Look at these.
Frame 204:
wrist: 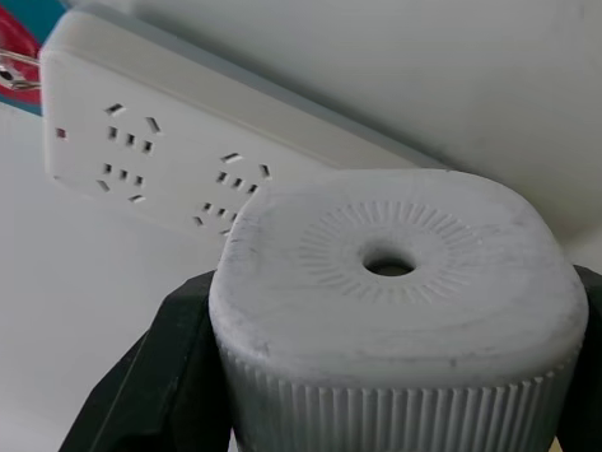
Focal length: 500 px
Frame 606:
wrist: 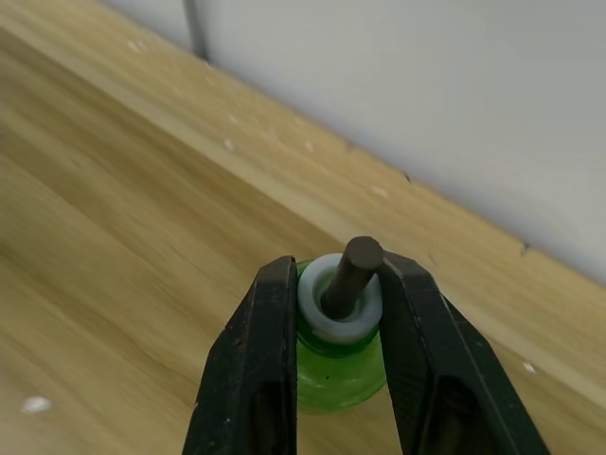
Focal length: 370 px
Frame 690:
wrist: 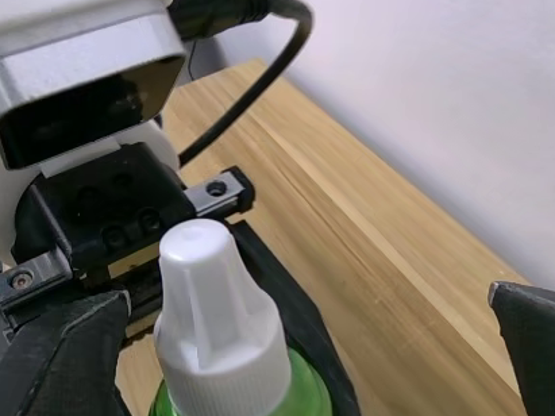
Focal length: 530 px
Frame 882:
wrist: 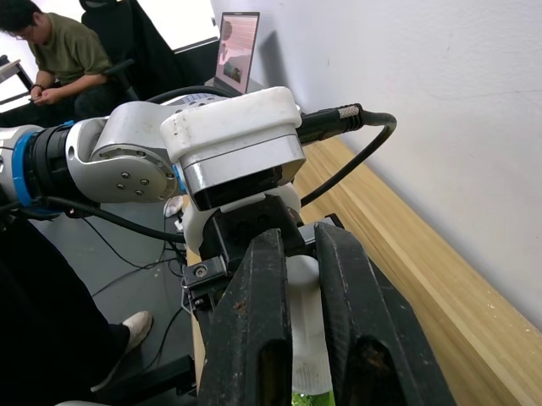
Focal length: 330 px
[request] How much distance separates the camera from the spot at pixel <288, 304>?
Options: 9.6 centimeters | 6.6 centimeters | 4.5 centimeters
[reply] 6.6 centimeters
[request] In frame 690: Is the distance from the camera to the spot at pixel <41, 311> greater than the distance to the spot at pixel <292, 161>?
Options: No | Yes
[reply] No
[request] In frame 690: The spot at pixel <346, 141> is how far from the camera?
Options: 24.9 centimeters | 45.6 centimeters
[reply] 45.6 centimeters
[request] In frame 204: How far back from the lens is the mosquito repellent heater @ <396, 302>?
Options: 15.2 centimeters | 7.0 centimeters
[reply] 7.0 centimeters
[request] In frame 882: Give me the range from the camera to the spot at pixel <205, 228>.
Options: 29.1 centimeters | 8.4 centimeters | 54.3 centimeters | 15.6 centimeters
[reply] 15.6 centimeters
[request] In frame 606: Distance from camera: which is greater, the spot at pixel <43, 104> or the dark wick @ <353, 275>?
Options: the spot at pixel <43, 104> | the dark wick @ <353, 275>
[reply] the spot at pixel <43, 104>
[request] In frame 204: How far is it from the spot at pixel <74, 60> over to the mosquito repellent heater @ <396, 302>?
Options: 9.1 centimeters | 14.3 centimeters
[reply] 14.3 centimeters
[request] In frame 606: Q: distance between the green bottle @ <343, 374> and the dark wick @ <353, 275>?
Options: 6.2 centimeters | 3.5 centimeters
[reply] 3.5 centimeters
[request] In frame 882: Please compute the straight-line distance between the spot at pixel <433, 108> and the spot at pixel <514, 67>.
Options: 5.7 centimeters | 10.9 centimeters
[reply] 10.9 centimeters
